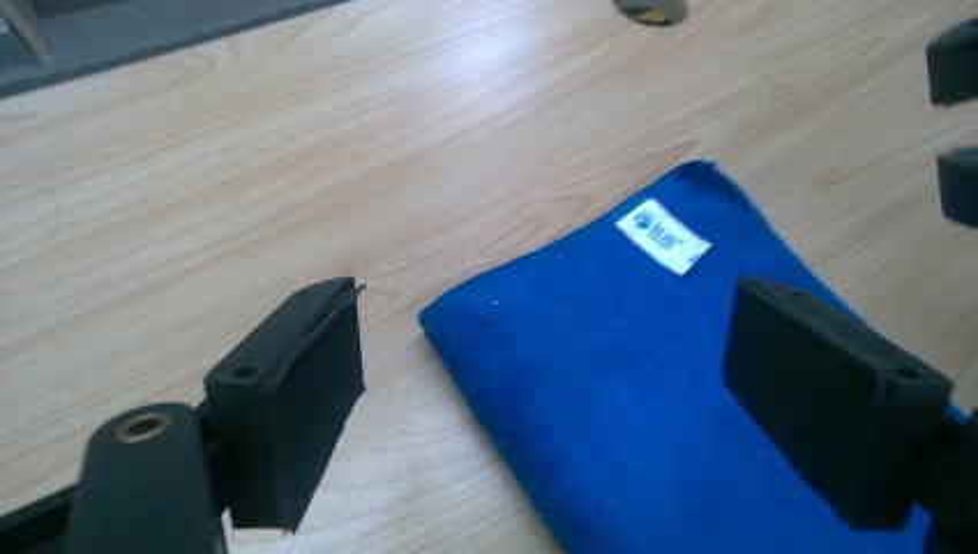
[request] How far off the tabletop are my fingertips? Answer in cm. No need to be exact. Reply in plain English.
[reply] The tool tip's height over the tabletop is 8 cm.
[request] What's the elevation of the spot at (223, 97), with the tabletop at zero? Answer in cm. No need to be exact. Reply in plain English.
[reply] Relative to the tabletop, the height of the spot at (223, 97) is 0 cm.
